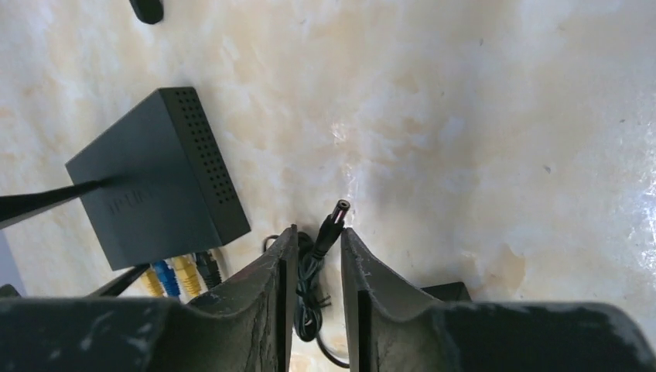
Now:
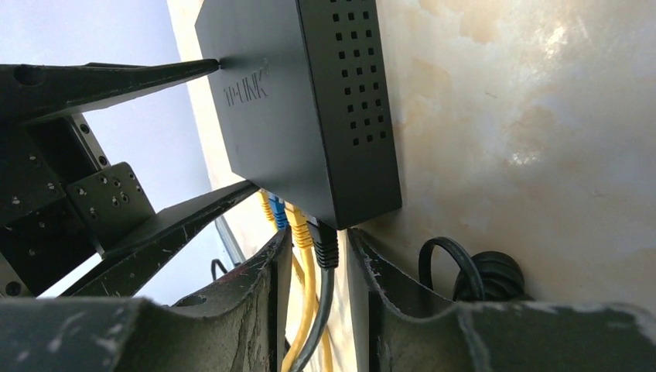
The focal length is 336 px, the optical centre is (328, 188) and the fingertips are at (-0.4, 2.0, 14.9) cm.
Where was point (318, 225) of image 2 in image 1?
[205, 263]
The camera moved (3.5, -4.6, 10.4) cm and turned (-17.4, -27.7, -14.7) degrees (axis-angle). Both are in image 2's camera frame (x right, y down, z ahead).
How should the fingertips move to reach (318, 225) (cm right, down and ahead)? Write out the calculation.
In image 1: (205, 263)
Lens distortion: small
Without the rotation = (205, 263) rotated by (17.4, 27.7, 14.7) degrees = (372, 147)
Shift in y = 147 − 225 = -78 px
Pixels from centre = 147 − 188 = -41 px
Depth = (focal length × move down − pixels from centre × move ahead) / shift = (336 × (-4.6) − (-41) × 10.4) / (-78) = (-1545.6 − (-426.4)) / (-78) = -1119.2 / (-78) = 14.3 cm
Right of the camera = (x − centre x) × depth / focal length = (318 − 328) × 14.3 / 336 = -0.4 cm
Down from the camera = (y − centre y) × depth / focal length = (225 − 188) × 14.3 / 336 = 1.6 cm
Offset = (right, down, depth) − fingertips = (-0.4, 1.6, 14.3) − (-0.4, 2.0, 14.9) = (0.0, -0.4, -0.6) cm
Between the fingers? yes
